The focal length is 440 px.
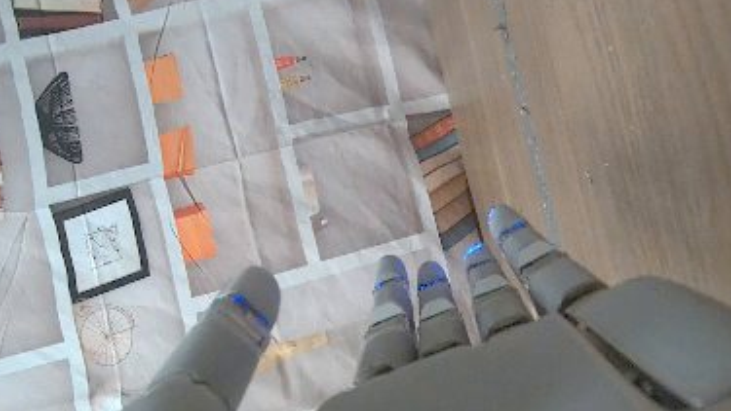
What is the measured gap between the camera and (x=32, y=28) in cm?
63.6

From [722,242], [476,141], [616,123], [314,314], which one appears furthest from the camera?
[314,314]

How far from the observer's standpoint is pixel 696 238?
15.3 cm

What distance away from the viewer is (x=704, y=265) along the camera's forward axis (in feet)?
0.494

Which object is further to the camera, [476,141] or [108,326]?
[108,326]

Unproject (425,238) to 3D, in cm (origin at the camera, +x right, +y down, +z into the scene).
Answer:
(7.9, 3.9, 54.1)

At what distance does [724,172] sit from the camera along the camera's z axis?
0.135 metres

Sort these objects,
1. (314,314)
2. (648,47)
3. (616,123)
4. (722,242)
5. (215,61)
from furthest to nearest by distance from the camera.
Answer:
(215,61)
(314,314)
(616,123)
(648,47)
(722,242)

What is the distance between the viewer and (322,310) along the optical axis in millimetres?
541

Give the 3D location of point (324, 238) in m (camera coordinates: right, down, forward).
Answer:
(-0.046, 0.040, 0.553)

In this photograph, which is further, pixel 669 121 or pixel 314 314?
pixel 314 314

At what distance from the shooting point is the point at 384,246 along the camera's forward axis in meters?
0.544

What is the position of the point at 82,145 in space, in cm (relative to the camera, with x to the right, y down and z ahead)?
(-34.2, -6.5, 60.6)

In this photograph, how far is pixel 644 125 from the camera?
0.575 feet

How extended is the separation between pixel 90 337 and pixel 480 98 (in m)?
0.519

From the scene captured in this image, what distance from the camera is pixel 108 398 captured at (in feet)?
1.802

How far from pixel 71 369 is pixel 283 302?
25.6cm

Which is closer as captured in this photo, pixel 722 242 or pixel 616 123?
pixel 722 242

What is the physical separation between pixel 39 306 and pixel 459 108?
21.50 inches

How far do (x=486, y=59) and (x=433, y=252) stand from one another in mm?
231

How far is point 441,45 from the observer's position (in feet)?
1.829

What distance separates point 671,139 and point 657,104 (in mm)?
14

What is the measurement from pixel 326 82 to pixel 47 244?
383mm
